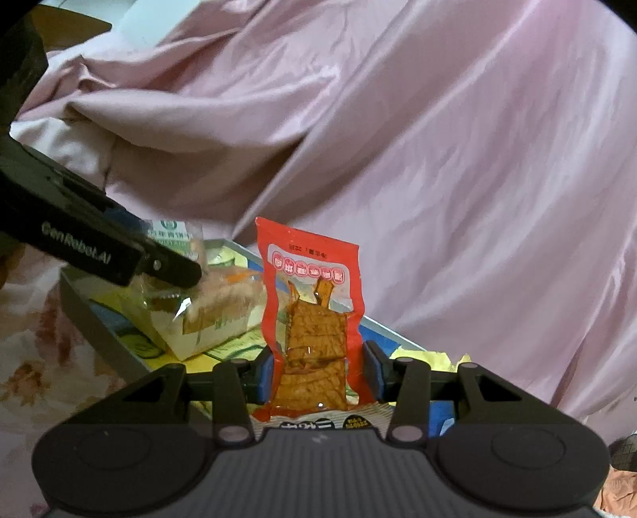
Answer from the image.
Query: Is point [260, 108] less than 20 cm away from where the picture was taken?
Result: no
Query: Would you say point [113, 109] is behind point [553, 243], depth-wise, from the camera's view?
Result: no
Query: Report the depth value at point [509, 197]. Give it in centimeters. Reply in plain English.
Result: It's 31.5 cm away.
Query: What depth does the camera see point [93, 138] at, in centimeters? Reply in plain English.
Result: I'd estimate 23.4 cm.
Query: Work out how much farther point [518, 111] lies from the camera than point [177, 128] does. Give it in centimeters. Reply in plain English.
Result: Close to 6.7 cm.
